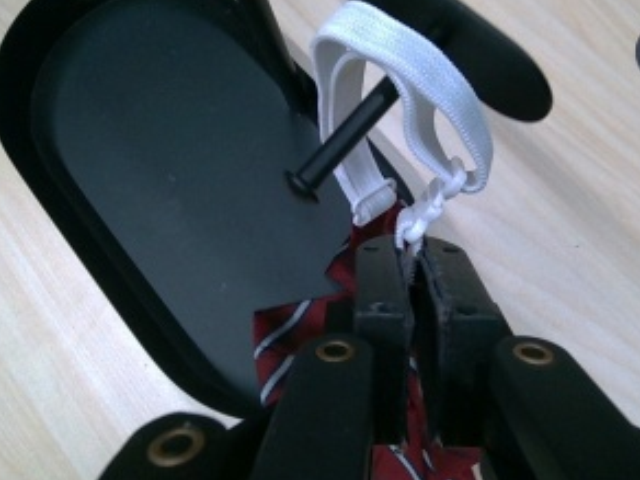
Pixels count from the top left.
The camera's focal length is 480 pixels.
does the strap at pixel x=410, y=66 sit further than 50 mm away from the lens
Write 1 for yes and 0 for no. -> 1
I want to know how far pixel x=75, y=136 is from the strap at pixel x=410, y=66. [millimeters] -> 288 mm
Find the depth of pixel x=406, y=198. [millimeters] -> 262 mm
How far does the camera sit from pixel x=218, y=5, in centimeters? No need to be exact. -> 30 cm
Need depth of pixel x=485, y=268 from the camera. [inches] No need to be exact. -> 10 in
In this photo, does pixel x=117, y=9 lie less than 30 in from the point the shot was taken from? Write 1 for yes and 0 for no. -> 1
